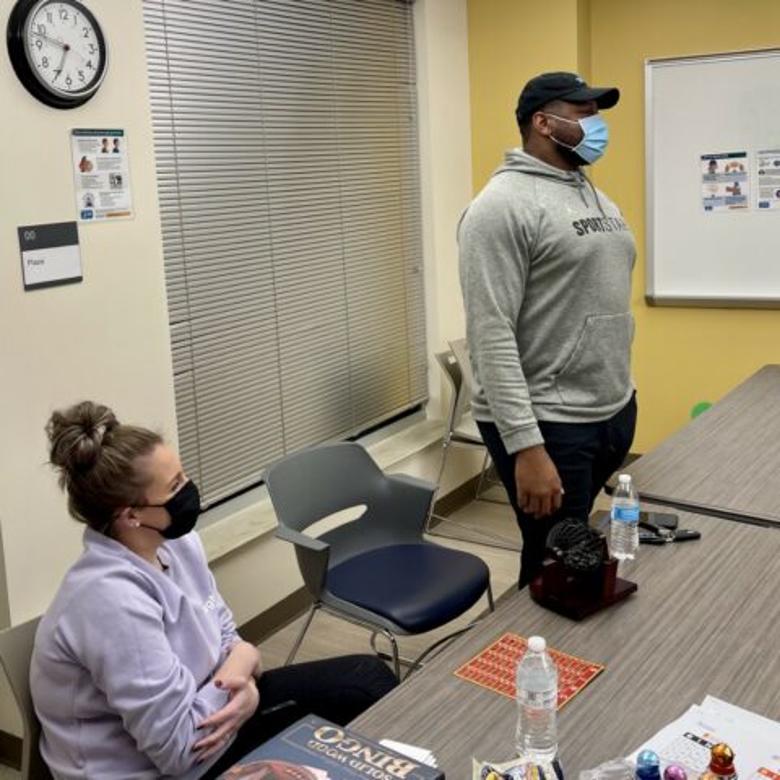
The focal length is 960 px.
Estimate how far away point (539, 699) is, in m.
1.42
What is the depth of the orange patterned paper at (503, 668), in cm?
162.1
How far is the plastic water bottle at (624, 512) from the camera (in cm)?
209.0
